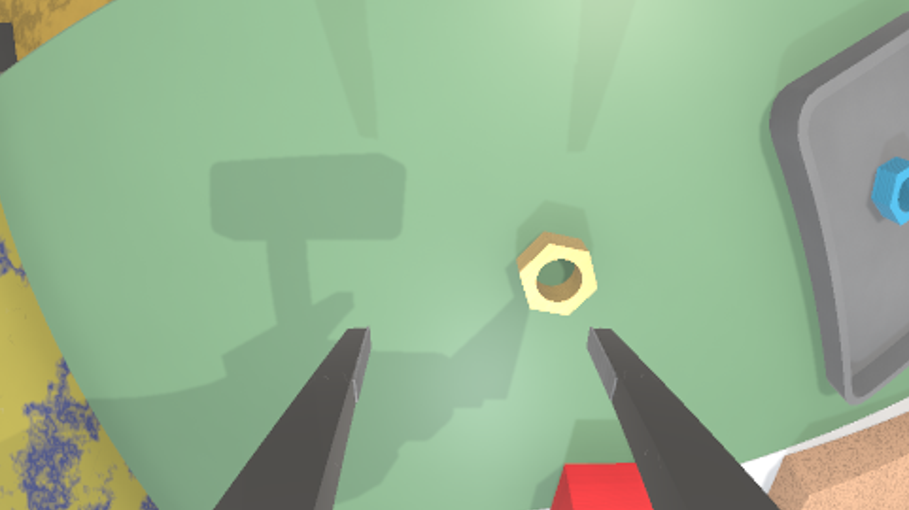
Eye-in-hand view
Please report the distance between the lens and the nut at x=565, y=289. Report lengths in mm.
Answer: 174 mm from the camera.
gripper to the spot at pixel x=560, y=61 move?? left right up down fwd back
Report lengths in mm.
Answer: 29 mm right, 74 mm up and 53 mm forward from the fingertips.
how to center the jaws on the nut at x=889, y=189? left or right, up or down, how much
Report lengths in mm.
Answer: 184 mm right and 43 mm up, roughly.
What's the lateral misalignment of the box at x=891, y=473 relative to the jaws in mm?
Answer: 268 mm right, more or less.
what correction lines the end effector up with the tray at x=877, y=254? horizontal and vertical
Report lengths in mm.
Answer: Slide 201 mm right and 9 mm up.
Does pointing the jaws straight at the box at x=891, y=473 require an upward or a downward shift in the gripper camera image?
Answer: Down, in the image.
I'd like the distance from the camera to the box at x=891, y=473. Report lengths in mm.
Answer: I'd estimate 183 mm.
